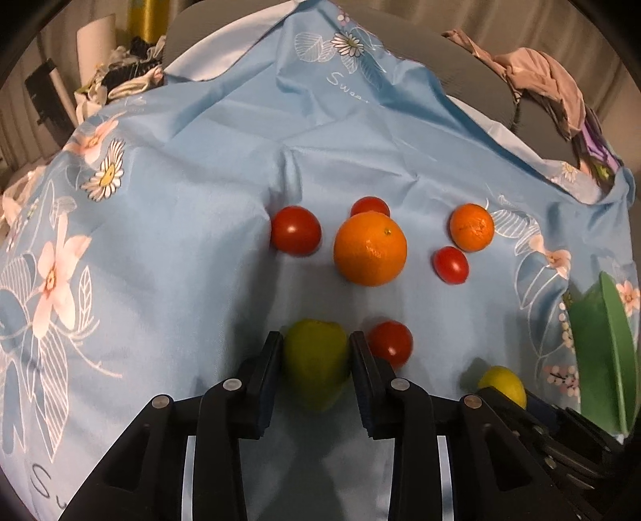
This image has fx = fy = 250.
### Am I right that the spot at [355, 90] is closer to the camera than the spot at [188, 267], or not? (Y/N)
N.

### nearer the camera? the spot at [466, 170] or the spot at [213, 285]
The spot at [213, 285].

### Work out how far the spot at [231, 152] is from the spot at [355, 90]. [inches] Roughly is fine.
12 inches.

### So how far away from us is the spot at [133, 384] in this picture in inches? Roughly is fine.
4 inches.

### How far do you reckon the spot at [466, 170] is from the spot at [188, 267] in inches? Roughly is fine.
13 inches.

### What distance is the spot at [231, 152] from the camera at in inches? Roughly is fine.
6 inches.

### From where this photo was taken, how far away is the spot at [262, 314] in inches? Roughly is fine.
5 inches.

